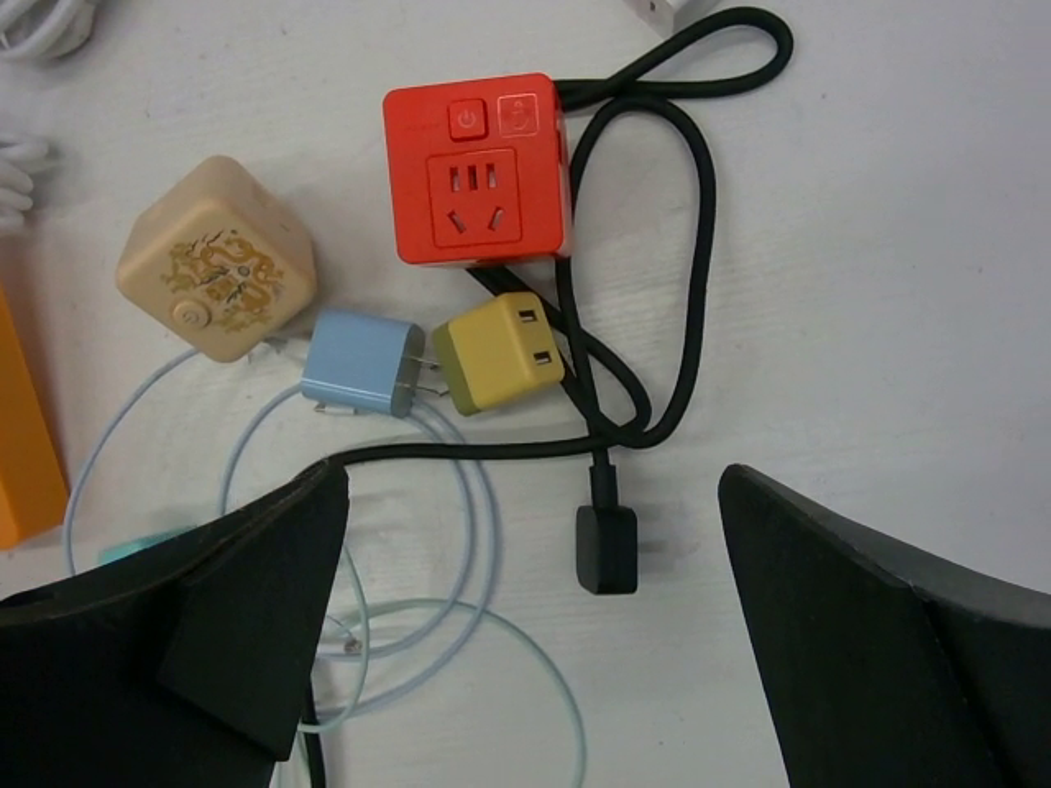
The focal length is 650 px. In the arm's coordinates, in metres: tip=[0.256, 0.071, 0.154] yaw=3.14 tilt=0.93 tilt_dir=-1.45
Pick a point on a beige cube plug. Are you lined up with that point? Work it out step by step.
Beige cube plug: pixel (217, 261)
Where the gripper would land, going straight down: (583, 460)
Gap right in the picture ≈ -0.135 m
Gap up in the picture ≈ 0.077 m
Picture right, in the arm's axes = (cos(yaw), sin(yaw)) = (cos(3.14), sin(3.14)) = (-1.000, 0.002)
Picture up, in the arm's axes = (-sin(yaw), cos(yaw)) = (-0.002, -1.000)
Move = gap right * picture right + gap up * picture up = -0.135 * (-1.000, 0.002) + 0.077 * (-0.002, -1.000) = (0.135, -0.077) m
Target = tip + move = (0.256, 0.071) + (0.135, -0.077) = (0.391, -0.006) m
Length of the move = sqrt(0.135^2 + (-0.077)^2) = 0.155 m
Lined up (within 0.02 m)? 0.155 >= 0.02, so no
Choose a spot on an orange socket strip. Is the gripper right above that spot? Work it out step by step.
Orange socket strip: pixel (30, 471)
Where the gripper would land, going straight down: (583, 460)
Gap right in the picture ≈ -0.265 m
Gap up in the picture ≈ -0.006 m
Picture right, in the arm's axes = (cos(yaw), sin(yaw)) = (cos(3.14), sin(3.14)) = (-1.000, 0.002)
Picture up, in the arm's axes = (-sin(yaw), cos(yaw)) = (-0.002, -1.000)
Move = gap right * picture right + gap up * picture up = -0.265 * (-1.000, 0.002) + (-0.006) * (-0.002, -1.000) = (0.265, 0.005) m
Target = tip + move = (0.256, 0.071) + (0.265, 0.005) = (0.521, 0.076) m
Length of the move = sqrt(0.265^2 + 0.005^2) = 0.265 m
Lined up (within 0.02 m)? 0.265 >= 0.02, so no
